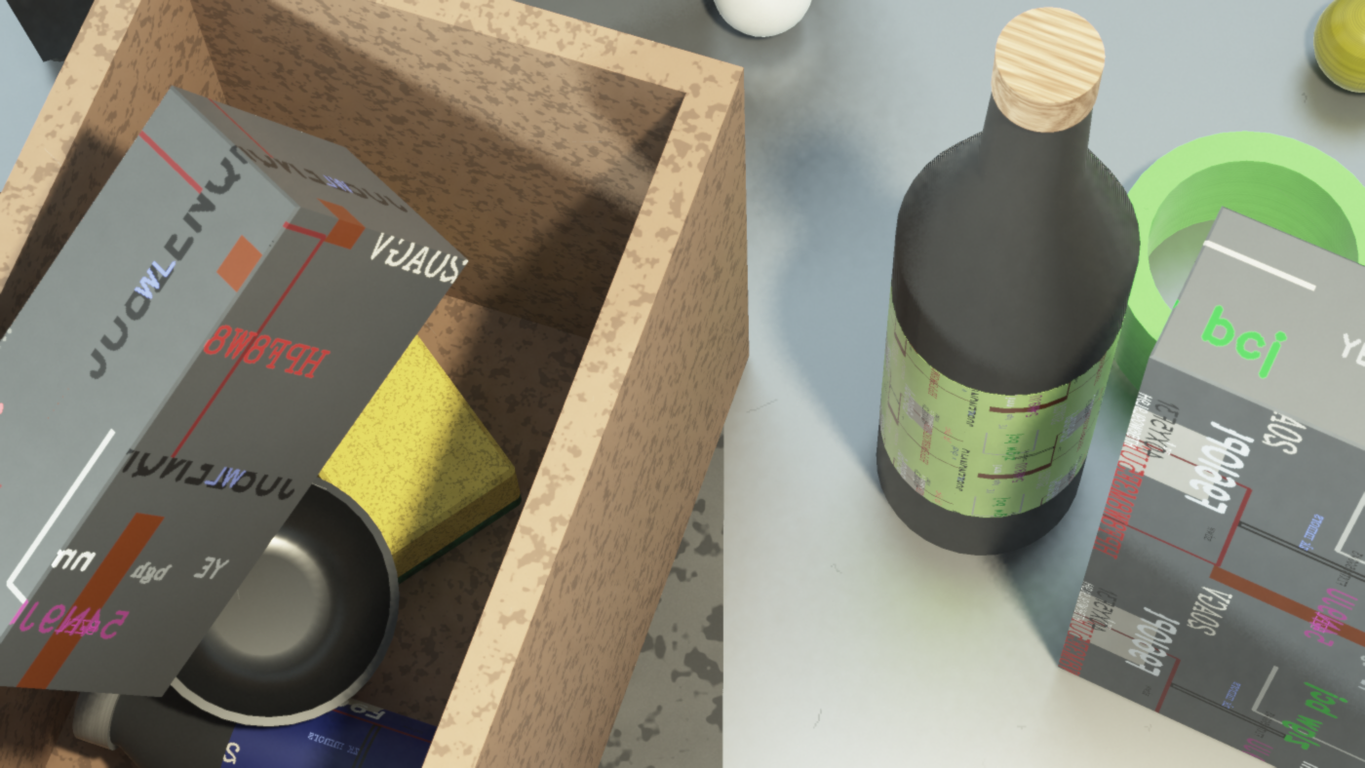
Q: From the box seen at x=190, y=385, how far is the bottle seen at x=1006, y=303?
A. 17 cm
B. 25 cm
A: B
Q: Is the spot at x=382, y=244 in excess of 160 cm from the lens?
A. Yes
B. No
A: B
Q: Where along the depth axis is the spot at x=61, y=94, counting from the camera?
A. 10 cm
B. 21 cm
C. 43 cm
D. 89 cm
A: D
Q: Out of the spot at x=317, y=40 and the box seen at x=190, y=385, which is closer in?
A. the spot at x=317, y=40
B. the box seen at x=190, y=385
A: B
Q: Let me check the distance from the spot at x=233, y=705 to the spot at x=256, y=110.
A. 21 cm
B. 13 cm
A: A
